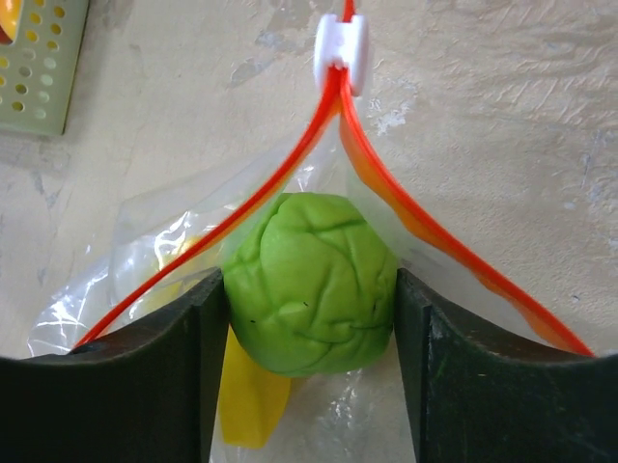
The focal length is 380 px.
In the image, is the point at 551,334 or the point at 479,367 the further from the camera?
the point at 551,334

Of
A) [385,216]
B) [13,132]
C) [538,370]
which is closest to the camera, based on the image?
[538,370]

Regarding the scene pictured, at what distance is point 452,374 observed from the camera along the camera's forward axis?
8.4 centimetres

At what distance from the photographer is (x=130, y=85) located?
291mm

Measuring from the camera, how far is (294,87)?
201 mm

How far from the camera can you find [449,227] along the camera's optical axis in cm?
15.1

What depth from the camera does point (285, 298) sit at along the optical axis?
0.383ft

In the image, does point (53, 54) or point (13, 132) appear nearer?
point (53, 54)

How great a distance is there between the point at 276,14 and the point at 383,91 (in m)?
0.090

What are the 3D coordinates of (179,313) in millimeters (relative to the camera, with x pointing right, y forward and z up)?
(-35, 97, -20)

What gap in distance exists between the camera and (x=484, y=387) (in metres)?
0.068

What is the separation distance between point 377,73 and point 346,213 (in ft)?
0.275

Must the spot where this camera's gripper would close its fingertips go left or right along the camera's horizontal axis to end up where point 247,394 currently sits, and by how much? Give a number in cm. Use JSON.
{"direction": "left", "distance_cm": 2.6}

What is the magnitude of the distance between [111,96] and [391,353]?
294 mm

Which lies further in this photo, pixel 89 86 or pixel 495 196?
pixel 89 86

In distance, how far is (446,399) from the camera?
88 mm

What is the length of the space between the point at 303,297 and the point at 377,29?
0.444 ft

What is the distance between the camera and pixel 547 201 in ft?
0.437

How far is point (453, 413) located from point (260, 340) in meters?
0.062

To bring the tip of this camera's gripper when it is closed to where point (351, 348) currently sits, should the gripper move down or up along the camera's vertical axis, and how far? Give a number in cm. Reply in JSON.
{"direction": "down", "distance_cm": 2.0}

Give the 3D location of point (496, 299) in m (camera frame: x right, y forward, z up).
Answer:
(0.067, 0.139, -0.023)

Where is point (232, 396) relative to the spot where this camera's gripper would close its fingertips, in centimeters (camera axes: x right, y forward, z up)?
(-3.2, 0.0, -4.8)

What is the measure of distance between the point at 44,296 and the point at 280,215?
0.319 metres

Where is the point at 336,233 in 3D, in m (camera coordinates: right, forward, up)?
(0.007, 0.124, 0.001)

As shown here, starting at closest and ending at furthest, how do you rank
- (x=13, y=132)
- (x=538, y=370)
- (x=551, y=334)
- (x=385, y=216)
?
(x=538, y=370)
(x=551, y=334)
(x=385, y=216)
(x=13, y=132)

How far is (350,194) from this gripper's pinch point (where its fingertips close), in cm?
4.8

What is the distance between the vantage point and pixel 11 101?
0.998 feet
